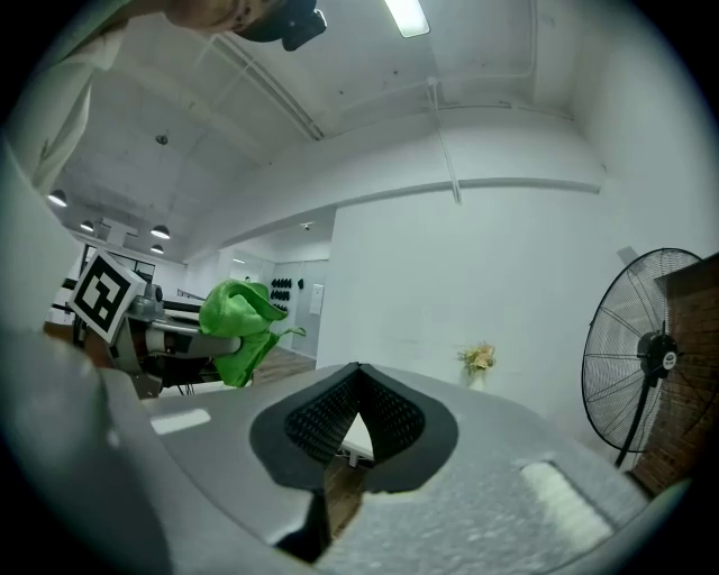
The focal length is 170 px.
Need depth of the flowers near column 482, row 361 from the camera. Roughly is fine. Tell me briefly. Somewhere near 2 ft.
Given 1 ft, is the cloth near column 238, row 327 nearer the camera than that? yes
Nearer to camera: the surface at column 265, row 140, or the surface at column 373, row 165? Tell me briefly. The surface at column 373, row 165 is closer to the camera.
